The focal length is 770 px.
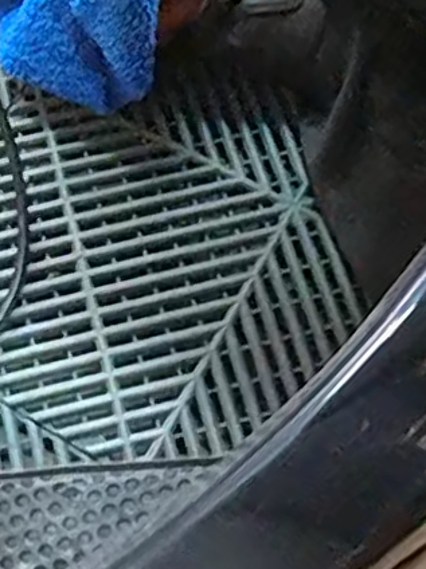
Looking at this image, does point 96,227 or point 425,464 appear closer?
point 425,464

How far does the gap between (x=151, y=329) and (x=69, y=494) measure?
0.107 metres

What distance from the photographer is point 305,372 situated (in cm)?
46.5

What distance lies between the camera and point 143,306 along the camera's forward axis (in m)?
0.469

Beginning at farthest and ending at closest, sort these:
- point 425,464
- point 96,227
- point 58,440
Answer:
1. point 96,227
2. point 58,440
3. point 425,464

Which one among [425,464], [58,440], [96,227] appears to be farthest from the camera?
[96,227]

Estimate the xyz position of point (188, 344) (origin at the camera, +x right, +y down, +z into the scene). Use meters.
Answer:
(-0.015, 0.035, 0.464)

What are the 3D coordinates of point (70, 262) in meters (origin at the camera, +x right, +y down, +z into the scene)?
(-0.089, -0.014, 0.472)

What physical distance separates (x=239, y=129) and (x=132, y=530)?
26.4 cm

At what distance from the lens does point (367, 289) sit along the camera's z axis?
1.548 feet

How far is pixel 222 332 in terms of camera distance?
465mm

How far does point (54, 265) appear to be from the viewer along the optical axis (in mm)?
471

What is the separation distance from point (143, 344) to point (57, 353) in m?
0.052

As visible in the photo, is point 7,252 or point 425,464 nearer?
point 425,464

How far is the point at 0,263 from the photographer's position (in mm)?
470

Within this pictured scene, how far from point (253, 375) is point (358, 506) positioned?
0.399 feet

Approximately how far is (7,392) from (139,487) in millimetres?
95

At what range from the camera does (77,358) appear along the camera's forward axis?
1.490 ft

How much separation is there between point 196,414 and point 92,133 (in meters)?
0.197

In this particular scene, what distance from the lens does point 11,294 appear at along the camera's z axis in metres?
0.457

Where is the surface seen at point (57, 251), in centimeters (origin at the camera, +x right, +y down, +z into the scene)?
(-9.8, -2.1, 47.5)

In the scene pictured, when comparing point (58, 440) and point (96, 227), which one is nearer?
point (58, 440)

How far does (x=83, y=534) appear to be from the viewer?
1.347ft
